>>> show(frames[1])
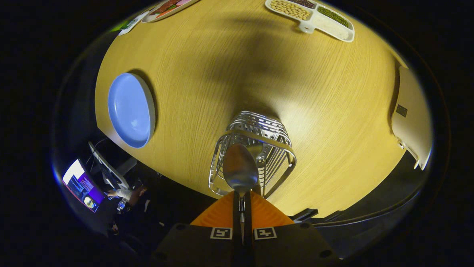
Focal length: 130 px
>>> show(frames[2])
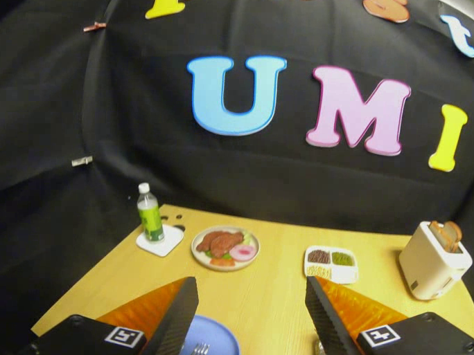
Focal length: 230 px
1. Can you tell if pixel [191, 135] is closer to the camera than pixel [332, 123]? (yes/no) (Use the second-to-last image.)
No
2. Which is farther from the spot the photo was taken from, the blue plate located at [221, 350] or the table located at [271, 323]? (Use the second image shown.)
The table
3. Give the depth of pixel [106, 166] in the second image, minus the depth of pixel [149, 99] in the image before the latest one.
701 millimetres
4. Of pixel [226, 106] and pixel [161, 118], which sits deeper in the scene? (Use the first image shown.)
Pixel [161, 118]
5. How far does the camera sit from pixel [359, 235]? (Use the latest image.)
Around 709 millimetres
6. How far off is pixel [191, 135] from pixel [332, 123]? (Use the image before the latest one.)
Around 252 millimetres
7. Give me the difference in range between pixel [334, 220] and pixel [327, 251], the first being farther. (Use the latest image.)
Around 195 millimetres
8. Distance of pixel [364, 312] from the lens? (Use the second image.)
Around 81 millimetres
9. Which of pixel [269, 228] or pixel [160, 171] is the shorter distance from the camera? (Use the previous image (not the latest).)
Pixel [269, 228]
